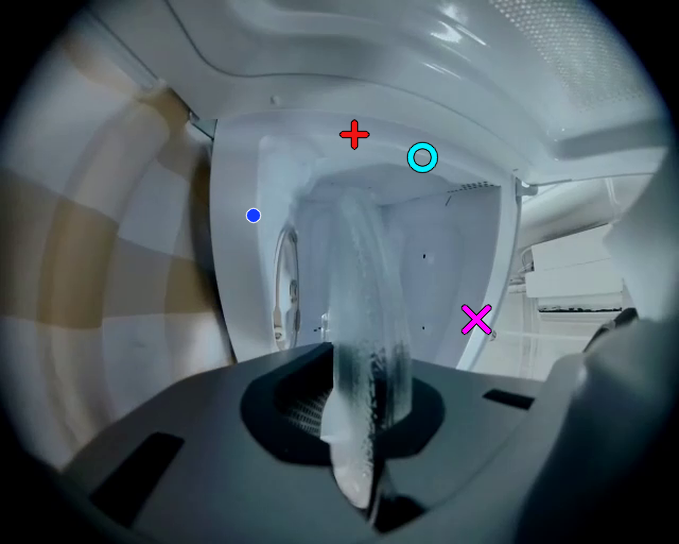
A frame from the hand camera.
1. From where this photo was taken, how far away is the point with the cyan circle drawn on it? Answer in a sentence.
The point with the cyan circle drawn on it sits about 81 millimetres away.
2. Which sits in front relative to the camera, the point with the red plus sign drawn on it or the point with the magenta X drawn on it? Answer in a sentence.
The closer one is the point with the red plus sign drawn on it.
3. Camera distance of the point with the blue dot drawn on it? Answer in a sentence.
The camera is 76 millimetres from the point with the blue dot drawn on it.
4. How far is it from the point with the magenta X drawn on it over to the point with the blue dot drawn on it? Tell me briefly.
Looks like 193 millimetres.
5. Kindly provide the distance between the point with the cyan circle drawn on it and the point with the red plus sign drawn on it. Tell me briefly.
~46 millimetres
